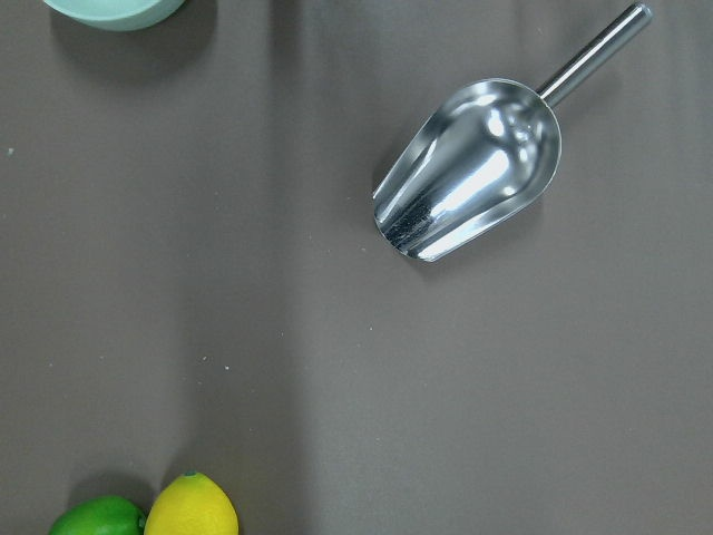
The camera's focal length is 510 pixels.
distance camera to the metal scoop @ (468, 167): 38.4 cm.
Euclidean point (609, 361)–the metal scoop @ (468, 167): 18.8 cm.
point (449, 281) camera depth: 40.5 cm.
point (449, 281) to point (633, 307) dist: 14.5 cm.
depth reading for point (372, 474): 40.4 cm.
